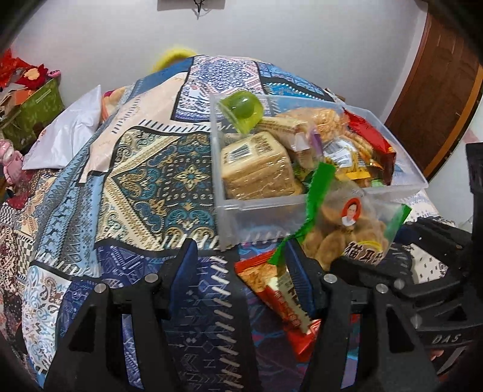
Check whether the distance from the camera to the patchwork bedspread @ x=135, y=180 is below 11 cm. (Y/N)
N
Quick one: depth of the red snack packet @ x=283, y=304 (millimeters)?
The red snack packet @ x=283, y=304 appears at a camera distance of 107 mm.
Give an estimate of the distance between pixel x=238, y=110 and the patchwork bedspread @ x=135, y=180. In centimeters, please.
In the real scene, pixel x=238, y=110 and the patchwork bedspread @ x=135, y=180 are separated by 14.7 cm, point to point.
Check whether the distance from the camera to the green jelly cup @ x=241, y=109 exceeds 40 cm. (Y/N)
N
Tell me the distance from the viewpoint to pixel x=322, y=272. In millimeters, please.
Pixel x=322, y=272 lies at roughly 79 mm from the camera.
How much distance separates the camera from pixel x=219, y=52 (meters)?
The camera sees pixel x=219, y=52 at a depth of 0.943 m.
